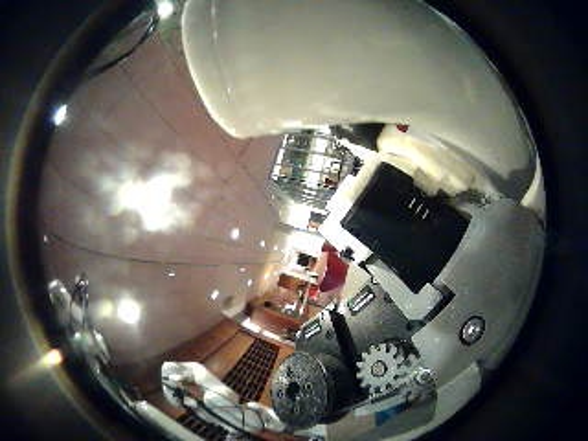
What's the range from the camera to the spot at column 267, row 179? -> The depth of the spot at column 267, row 179 is 164.2in.
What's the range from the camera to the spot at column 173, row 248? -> The depth of the spot at column 173, row 248 is 75.3in.
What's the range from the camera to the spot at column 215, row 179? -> The depth of the spot at column 215, row 179 is 96.7in.
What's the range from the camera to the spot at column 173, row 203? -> The depth of the spot at column 173, row 203 is 69.3in.
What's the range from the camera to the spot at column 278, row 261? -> The depth of the spot at column 278, row 261 is 257.4in.
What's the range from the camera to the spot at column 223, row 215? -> The depth of the spot at column 223, row 215 is 115.6in.
